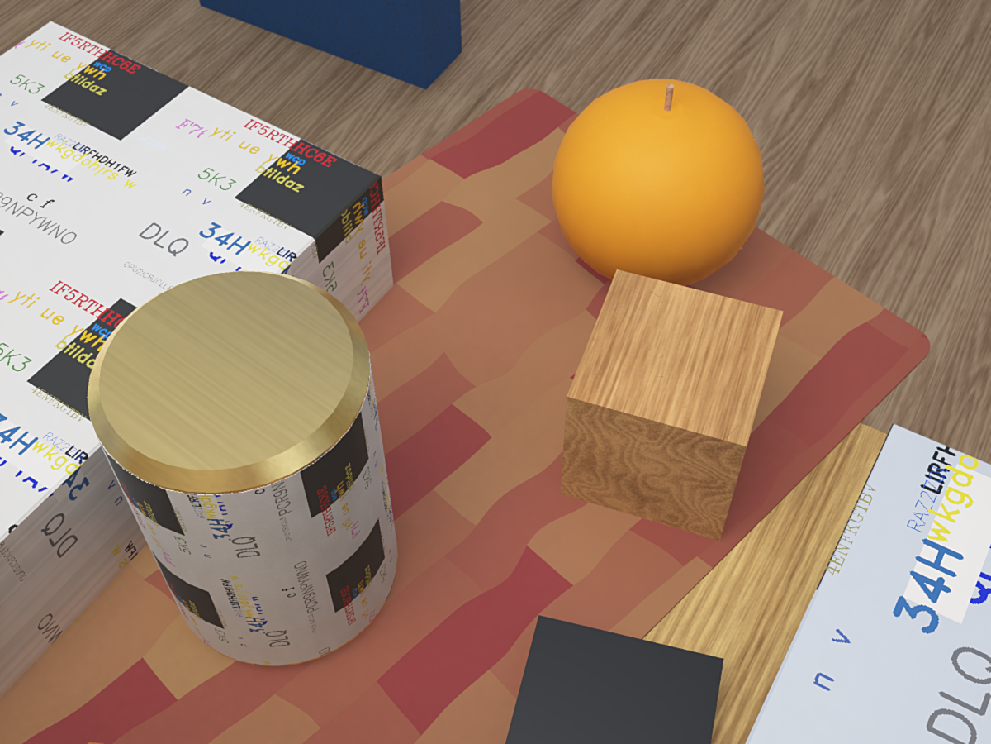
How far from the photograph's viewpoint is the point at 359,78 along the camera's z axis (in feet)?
5.393

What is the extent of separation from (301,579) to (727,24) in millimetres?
1540

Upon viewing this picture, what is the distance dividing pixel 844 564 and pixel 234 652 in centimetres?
18.5

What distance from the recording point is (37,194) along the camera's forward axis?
1.382 feet

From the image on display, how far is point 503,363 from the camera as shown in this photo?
0.450 meters

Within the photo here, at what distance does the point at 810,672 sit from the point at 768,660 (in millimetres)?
86

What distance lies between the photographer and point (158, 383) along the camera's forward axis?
30.6 cm

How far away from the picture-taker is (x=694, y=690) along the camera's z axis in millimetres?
361

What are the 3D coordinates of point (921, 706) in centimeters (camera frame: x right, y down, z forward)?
(10.3, 8.1, 28.8)

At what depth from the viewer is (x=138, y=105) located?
45.1 centimetres

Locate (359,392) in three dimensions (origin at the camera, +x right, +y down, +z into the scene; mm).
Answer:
(-35, 5, 308)

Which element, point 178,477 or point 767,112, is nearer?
point 178,477

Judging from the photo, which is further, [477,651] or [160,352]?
[477,651]

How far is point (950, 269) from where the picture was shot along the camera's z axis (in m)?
1.416

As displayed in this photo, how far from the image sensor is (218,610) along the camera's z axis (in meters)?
0.344

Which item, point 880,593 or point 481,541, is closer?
point 880,593

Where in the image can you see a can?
[252, 460]

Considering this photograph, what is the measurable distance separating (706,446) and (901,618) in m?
0.083
